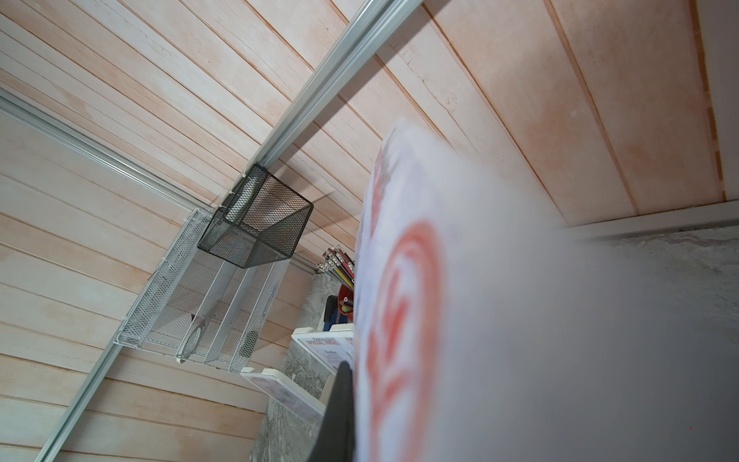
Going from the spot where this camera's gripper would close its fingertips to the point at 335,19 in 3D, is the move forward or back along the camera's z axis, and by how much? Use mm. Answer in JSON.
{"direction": "forward", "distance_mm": 176}

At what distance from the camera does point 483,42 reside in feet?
0.801

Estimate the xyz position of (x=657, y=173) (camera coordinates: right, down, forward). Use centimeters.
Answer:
(33.8, -5.6, 28.7)

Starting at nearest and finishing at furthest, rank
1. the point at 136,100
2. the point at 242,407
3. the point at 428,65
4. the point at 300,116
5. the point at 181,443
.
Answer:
1. the point at 428,65
2. the point at 300,116
3. the point at 136,100
4. the point at 181,443
5. the point at 242,407

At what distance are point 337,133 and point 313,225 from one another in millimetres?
339

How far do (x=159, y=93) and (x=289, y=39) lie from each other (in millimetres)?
306

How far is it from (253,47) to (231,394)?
2.792 feet

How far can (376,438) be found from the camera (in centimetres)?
6.2

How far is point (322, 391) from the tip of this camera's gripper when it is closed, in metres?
0.635

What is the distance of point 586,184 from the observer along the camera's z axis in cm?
32.7

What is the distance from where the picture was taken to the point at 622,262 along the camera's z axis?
12.27 inches

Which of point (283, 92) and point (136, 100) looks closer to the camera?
point (283, 92)

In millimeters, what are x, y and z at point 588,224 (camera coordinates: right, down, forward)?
(330, -4, 363)

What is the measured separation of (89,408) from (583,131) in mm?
1063

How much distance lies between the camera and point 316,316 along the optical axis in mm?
814

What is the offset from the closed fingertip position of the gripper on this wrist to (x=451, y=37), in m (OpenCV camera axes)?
(0.093, -0.223, 0.154)

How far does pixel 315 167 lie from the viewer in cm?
49.0

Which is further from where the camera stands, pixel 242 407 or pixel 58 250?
pixel 242 407

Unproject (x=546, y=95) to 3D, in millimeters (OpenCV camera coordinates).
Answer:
(196, -126, 262)

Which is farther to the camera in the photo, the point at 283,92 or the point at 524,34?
the point at 283,92

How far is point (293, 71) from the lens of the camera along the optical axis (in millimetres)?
339

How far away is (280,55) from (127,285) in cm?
71.2

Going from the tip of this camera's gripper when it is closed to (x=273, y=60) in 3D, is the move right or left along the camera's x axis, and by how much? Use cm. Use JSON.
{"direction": "left", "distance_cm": 10.5}

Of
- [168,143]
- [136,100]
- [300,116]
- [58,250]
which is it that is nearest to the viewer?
[300,116]

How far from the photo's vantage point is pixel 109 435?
0.625m

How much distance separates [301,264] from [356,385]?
0.888m

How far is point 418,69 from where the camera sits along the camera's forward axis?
0.284m
